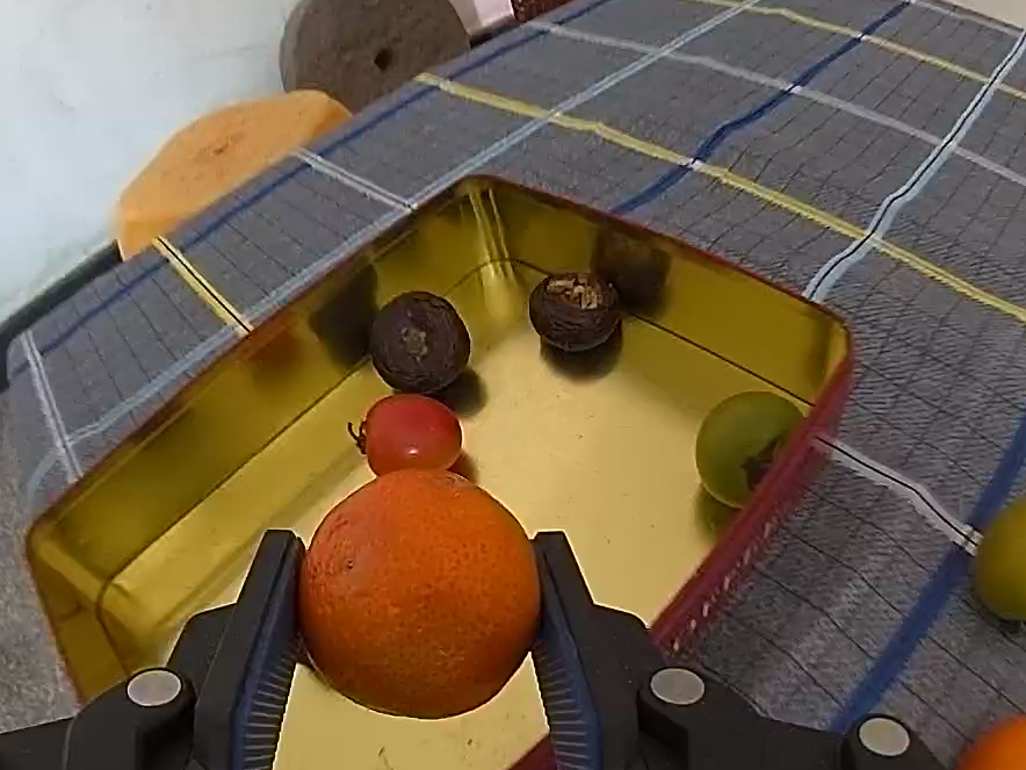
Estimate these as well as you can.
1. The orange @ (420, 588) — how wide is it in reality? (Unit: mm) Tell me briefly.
36 millimetres or so.
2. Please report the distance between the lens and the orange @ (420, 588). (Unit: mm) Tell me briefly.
The depth is 98 millimetres.
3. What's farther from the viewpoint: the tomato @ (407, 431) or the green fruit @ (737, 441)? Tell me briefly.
The tomato is farther.
